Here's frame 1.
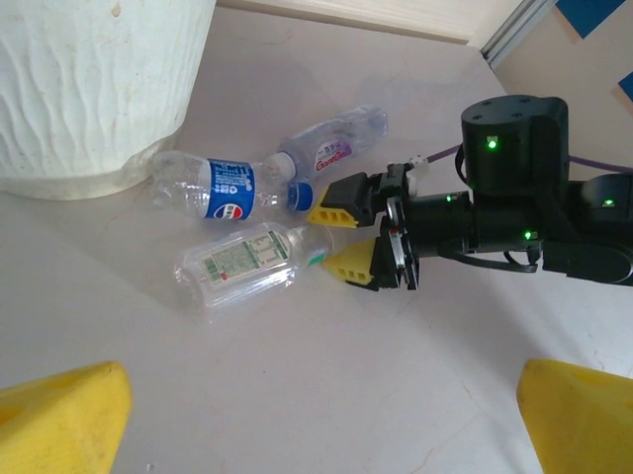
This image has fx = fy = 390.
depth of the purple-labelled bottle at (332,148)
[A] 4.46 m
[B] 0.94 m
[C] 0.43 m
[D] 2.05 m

[C]

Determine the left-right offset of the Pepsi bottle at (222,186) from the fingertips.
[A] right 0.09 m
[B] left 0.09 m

[B]

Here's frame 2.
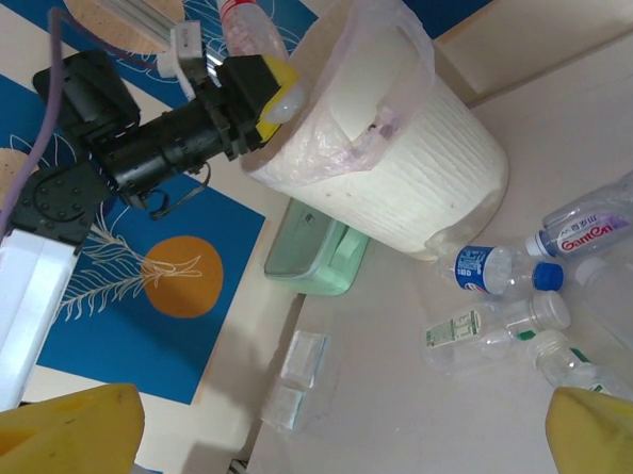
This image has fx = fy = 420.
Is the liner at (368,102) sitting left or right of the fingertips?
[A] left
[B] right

[B]

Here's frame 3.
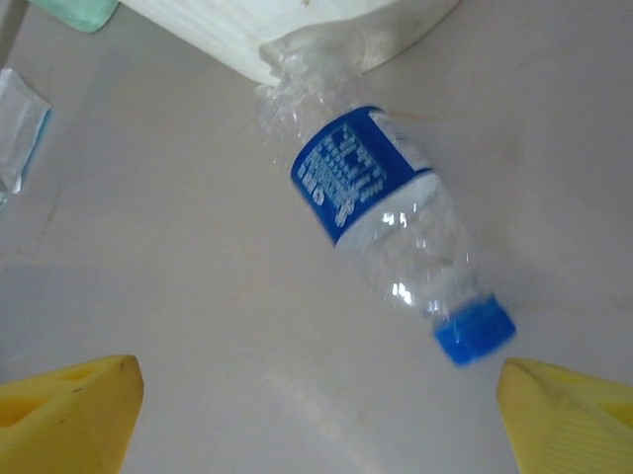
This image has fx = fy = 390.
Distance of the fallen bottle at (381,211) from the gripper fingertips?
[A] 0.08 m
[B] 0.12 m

[A]

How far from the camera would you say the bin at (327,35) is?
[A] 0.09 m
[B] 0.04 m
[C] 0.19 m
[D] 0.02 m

[C]

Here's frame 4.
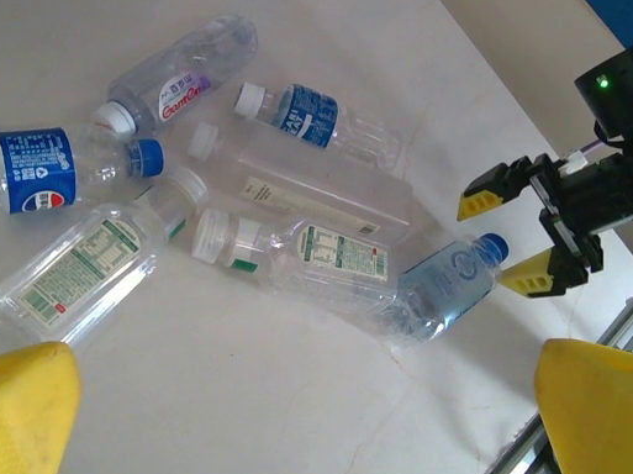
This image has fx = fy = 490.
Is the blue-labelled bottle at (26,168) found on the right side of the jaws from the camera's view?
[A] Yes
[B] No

[B]

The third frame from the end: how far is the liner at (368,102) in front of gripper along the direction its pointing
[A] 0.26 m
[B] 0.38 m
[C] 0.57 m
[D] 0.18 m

[B]

